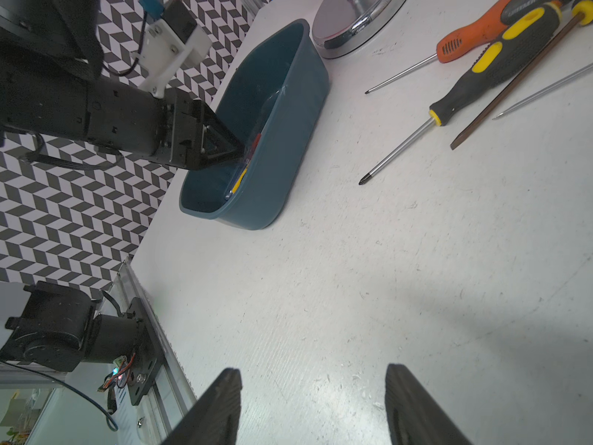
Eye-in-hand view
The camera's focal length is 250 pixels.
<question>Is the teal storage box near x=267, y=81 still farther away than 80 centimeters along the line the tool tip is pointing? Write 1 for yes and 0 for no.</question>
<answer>0</answer>
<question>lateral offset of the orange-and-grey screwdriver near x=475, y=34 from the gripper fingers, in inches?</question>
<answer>right 5.3</answer>
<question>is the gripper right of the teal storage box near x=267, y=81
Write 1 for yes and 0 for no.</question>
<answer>1</answer>
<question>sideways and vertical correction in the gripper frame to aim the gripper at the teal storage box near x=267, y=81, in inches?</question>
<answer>left 1.8, then up 4.4</answer>
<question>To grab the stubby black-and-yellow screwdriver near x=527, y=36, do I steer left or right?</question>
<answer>right</answer>
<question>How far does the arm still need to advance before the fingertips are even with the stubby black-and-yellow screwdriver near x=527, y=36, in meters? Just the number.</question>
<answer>0.126</answer>
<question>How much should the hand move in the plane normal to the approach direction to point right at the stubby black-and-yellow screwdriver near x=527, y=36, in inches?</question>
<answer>right 5.5, then up 4.8</answer>
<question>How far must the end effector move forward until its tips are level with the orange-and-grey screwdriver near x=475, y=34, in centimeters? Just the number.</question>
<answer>17.0</answer>
